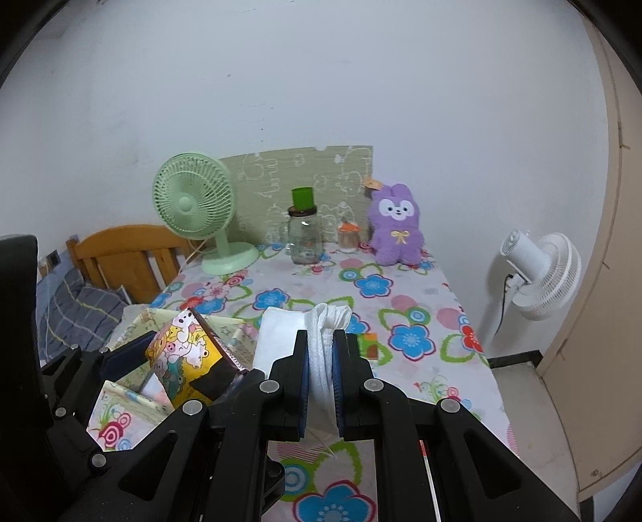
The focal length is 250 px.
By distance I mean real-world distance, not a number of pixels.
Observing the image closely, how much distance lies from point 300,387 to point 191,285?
1.956ft

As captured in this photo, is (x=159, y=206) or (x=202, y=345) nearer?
(x=202, y=345)

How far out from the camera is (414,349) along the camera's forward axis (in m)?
0.36

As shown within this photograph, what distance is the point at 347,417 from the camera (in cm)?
6.8

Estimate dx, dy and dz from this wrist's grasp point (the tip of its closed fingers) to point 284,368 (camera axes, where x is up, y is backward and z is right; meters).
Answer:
(0.000, 0.038, -0.015)

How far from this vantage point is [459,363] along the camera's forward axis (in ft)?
1.06

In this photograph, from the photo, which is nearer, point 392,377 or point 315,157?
point 392,377

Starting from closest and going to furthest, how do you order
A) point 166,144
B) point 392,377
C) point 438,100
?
1. point 392,377
2. point 438,100
3. point 166,144

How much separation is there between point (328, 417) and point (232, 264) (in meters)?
0.58

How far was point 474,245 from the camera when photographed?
696 mm

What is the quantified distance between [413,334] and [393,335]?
35 millimetres

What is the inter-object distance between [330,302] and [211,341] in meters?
0.37

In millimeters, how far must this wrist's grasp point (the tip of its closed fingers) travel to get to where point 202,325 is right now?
76

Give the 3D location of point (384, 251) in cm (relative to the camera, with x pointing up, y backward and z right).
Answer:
(5.7, -58.5, 16.0)

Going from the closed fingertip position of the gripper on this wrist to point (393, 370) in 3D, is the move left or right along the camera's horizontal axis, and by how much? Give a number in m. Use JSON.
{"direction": "right", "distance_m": 0.109}

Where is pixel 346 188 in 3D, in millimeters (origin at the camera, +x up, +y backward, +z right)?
(242, -663, 78)

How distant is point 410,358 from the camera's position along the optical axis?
350mm

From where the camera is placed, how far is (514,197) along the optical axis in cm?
59.2

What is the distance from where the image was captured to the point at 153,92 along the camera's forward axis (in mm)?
508

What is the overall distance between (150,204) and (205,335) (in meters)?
0.85

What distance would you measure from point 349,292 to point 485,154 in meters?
0.59

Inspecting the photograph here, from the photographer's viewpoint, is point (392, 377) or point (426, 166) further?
point (426, 166)

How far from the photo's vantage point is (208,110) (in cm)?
55.8

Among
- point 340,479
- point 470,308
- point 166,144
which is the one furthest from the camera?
point 470,308

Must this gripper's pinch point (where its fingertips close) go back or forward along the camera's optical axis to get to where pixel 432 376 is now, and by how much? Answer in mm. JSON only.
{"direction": "forward", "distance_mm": 184}

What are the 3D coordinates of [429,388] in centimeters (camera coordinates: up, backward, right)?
(-15.9, -29.8, 15.5)

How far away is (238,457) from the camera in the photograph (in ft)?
0.15
